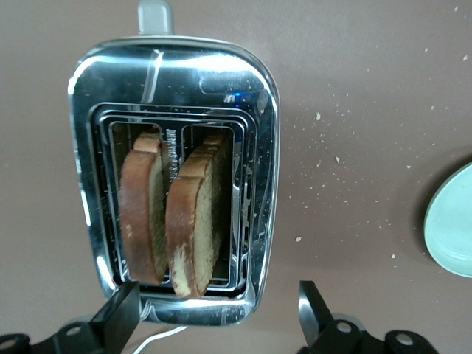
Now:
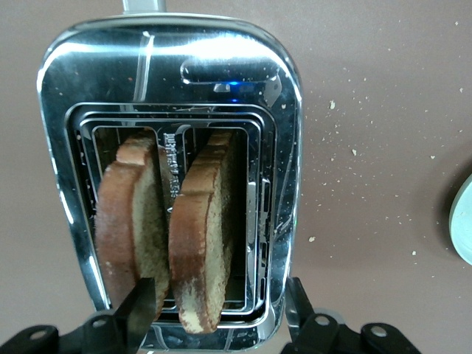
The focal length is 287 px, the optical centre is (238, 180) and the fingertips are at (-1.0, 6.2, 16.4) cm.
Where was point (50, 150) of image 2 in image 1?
[74, 140]
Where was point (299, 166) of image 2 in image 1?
[276, 161]
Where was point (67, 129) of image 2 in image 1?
[89, 123]
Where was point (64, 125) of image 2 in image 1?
[87, 119]
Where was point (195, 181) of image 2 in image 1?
[189, 168]
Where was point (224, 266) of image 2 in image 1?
[213, 247]
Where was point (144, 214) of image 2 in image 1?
[155, 192]
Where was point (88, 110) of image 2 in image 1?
[107, 108]
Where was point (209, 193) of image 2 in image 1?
[201, 178]
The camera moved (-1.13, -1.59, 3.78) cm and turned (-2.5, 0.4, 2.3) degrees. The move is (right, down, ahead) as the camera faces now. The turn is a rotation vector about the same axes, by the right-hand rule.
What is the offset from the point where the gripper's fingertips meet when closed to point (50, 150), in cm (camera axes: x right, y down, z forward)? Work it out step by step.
Same point in image 1: (74, 140)
Lens distortion: small
With the camera's turn undone = (74, 140) rotated by (2.5, -0.4, -2.3) degrees = (68, 134)
Shift in x = 68 - 50 = 18 px
Pixels from centre = 68 - 238 = -170 px
Depth = (focal length · move right - pixels from centre · move ahead) / shift = (287 · (-1.13) - (-170) · 3.78) / 18 = (-324.31 - (-642.6)) / 18 = 318.29 / 18 = 17.7 cm
Right of the camera = (x - centre x) · depth / focal length = (50 - 238) · 17.7 / 287 = -11.6 cm
Down from the camera = (y - centre y) · depth / focal length = (150 - 180) · 17.7 / 287 = -1.9 cm
Offset = (right, down, depth) - fingertips = (-11.6, -1.9, 17.7) - (-1.0, 6.2, 16.4) = (-10.6, -8.1, 1.3) cm
Between the fingers? no
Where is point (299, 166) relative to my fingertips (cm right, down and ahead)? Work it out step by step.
Same point in image 1: (276, 161)
Lens distortion: small
With the camera's turn undone = (276, 161) rotated by (2.5, -0.4, -2.3) degrees = (273, 147)
Shift in x = 273 - 299 = -26 px
Pixels from centre = 273 - 238 = 35 px
Depth = (focal length · move right - pixels from centre · move ahead) / shift = (287 · (-1.13) - 35 · 3.78) / (-26) = (-324.31 - 132.3) / (-26) = -456.61 / (-26) = 17.6 cm
Right of the camera = (x - centre x) · depth / focal length = (299 - 238) · 17.6 / 287 = 3.7 cm
Down from the camera = (y - centre y) · depth / focal length = (166 - 180) · 17.6 / 287 = -0.9 cm
Offset = (right, down, depth) - fingertips = (3.7, -0.9, 17.6) - (-1.0, 6.2, 16.4) = (4.7, -7.1, 1.2) cm
Between the fingers? no
